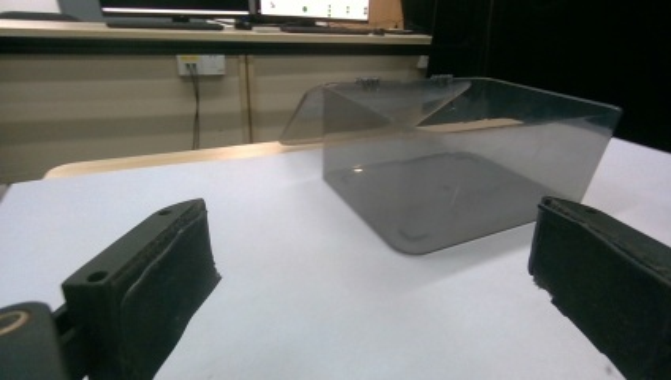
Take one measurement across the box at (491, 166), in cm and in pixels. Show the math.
Physical size ≈ 25.5 cm
Edges: (323, 166), (597, 166)
Size in the image = 597 - 323 = 274 px
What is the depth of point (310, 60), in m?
1.523
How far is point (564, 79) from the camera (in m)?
1.257
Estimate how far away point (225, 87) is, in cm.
138.9
